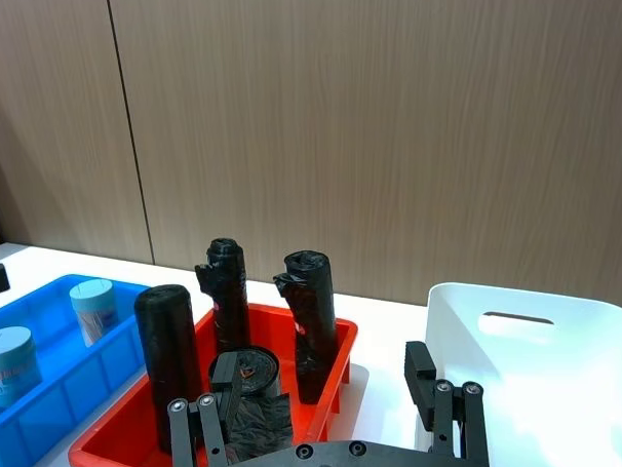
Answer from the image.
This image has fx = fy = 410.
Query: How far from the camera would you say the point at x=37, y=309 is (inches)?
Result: 20.7 inches
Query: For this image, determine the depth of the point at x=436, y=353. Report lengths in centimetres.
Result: 44.7 centimetres
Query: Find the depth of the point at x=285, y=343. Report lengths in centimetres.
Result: 49.1 centimetres
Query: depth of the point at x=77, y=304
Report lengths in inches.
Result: 19.3 inches
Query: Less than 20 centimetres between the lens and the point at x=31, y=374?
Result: No
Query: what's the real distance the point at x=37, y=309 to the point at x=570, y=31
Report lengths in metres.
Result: 0.732 metres
